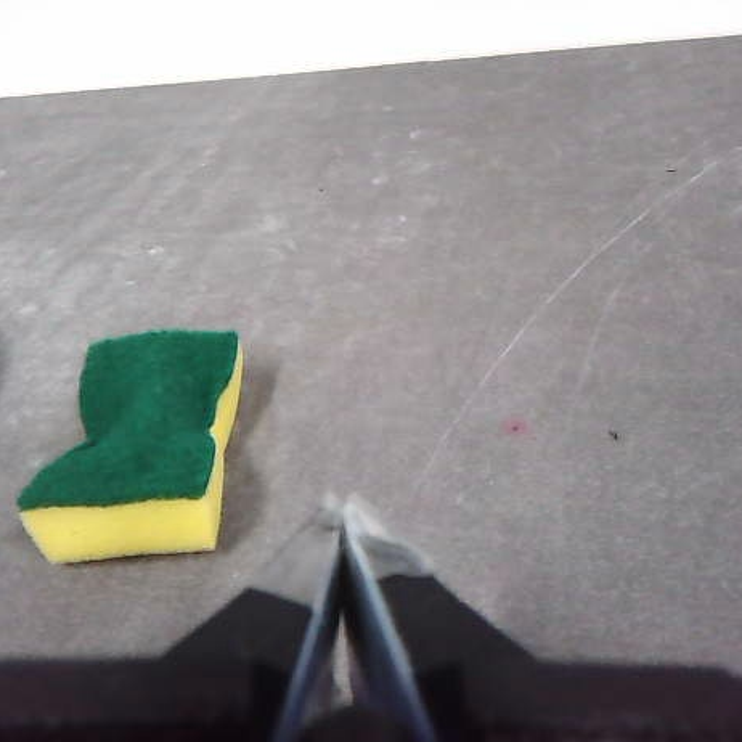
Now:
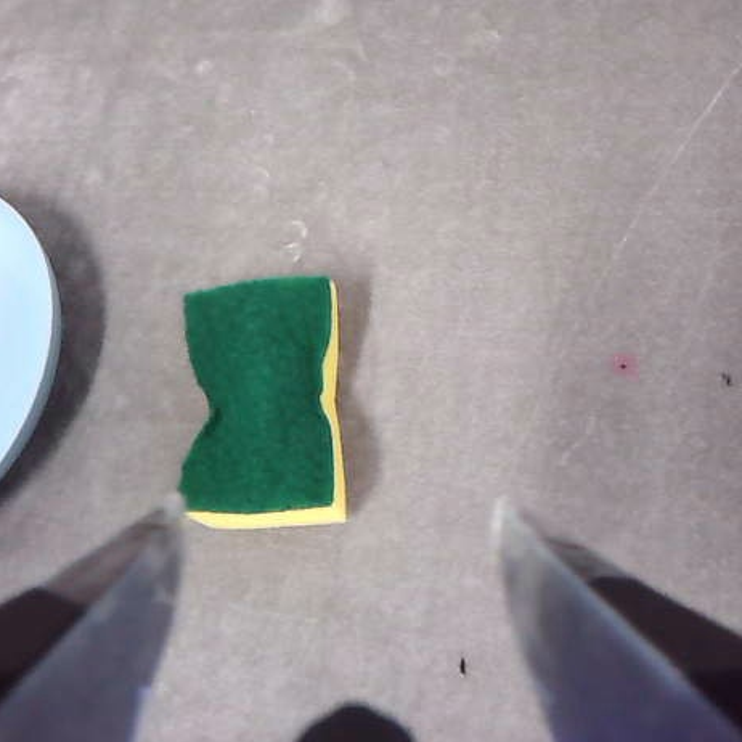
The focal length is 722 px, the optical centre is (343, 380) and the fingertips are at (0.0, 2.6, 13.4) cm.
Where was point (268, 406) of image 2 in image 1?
[152, 414]
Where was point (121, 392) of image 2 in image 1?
out of view
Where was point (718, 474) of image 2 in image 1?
[616, 507]
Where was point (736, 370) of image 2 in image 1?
[621, 429]
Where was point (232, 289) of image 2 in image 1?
[140, 336]
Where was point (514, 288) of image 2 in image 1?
[412, 377]
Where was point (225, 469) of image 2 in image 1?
[89, 465]
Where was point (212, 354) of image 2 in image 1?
[105, 384]
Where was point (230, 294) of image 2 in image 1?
[138, 338]
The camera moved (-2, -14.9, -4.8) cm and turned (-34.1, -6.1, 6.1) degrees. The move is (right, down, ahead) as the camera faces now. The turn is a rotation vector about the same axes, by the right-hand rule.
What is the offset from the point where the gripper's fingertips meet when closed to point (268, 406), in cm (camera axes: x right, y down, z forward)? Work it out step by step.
In image 1: (152, 414)
Lens distortion: small
Without the rotation = (152, 414) rotated by (34.1, 6.1, -6.1) degrees = (191, -34)
Disparity in y = -34 - 406 = -440 px
Pixels from centre = -34 - 380 = -414 px
Depth = (focal length * move down - pixels from centre * move ahead) / disparity = (722 * (-14.9) - (-414) * (-4.8)) / (-440) = (-10757.8 - 1987.2) / (-440) = -12745 / (-440) = 29.0 cm
Right of the camera = (x - centre x) * depth / focal length = (268 - 343) * 29.0 / 722 = -3.0 cm
Down from the camera = (y - centre y) * depth / focal length = (406 - 380) * 29.0 / 722 = 1.0 cm
Offset = (right, down, depth) - fingertips = (-3.0, 1.0, 29.0) - (0.0, 2.6, 13.4) = (-3.0, -1.6, 15.6) cm
Between the fingers? no
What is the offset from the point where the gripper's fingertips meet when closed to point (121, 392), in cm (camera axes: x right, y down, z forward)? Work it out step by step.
In image 1: out of view, so can't triangulate
Estimated depth ≈ 35.2 cm
Right of the camera = (x - centre x) * depth / focal length = (121 - 343) * 35.2 / 722 = -10.8 cm
Down from the camera = (y - centre y) * depth / focal length = (392 - 380) * 35.2 / 722 = 0.6 cm
Offset = (right, down, depth) - fingertips = (-10.8, 0.6, 35.2) - (0.0, 2.6, 13.4) = (-10.8, -2.0, 21.8) cm
Between the fingers? no
